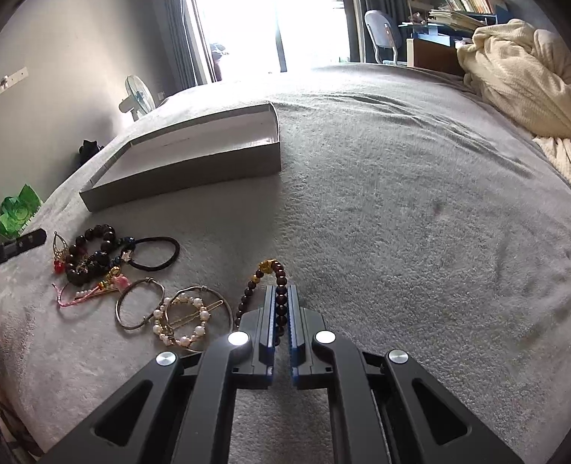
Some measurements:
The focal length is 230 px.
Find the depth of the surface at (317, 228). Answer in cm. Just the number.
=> 18.0
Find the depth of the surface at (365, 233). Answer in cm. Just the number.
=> 17.0
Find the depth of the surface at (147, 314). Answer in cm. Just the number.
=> 13.5
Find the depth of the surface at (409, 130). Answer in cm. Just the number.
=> 30.7
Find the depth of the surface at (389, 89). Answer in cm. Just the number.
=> 53.4
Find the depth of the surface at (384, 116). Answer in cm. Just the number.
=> 35.1
